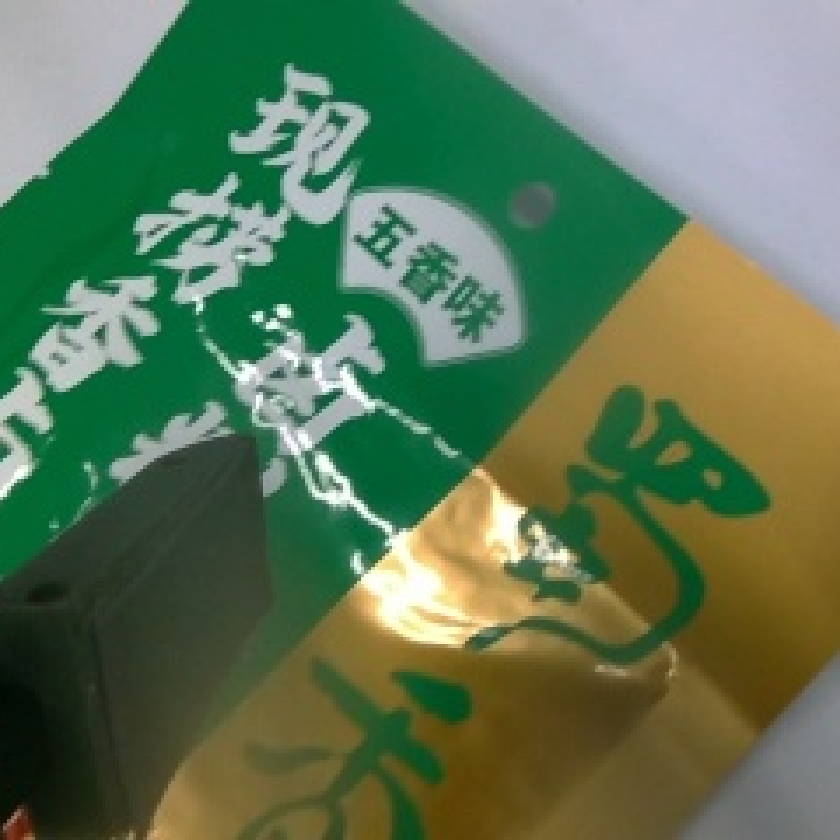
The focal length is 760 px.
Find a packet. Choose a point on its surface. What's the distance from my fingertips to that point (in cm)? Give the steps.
Where the fingertips would meet: at (584, 463), depth ≈ 11.2 cm
Packet: at (600, 463), depth ≈ 12.0 cm
Ahead = object depth - fingertip depth = 12.0 - 11.2 = 0.8 cm
Right of the fingertips ≈ 0.3 cm
Down from the fingertips ≈ 0.0 cm
Distance = sqrt(ahead^2 + right^2 + down^2) = sqrt(0.8^2 + 0.3^2 + 0.0^2) = 0.9 cm
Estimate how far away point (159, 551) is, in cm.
7.1
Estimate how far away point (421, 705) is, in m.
0.114
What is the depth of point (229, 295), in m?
0.134
